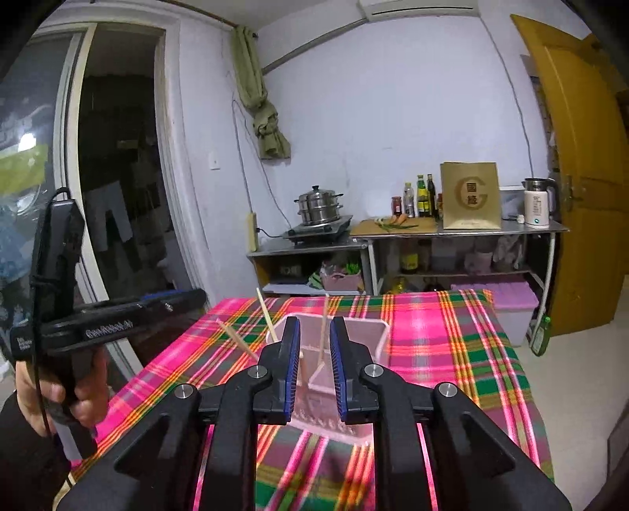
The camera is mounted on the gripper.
Question: For this image, is the surface at (367,203) less than 70cm away from the camera? Answer yes or no.
Answer: no

Question: For this image, is the surface at (338,150) less than 300cm away from the camera? Answer yes or no.
Answer: yes

Question: For this image, is the surface at (187,391) less than 10cm away from the camera? Answer yes or no.
Answer: yes

Question: For this image, is the surface at (287,149) less than 370cm away from the camera? Answer yes or no.
Answer: yes

Question: For this image, is the surface at (311,453) less than 49cm away from the camera? Answer yes or no.
Answer: yes

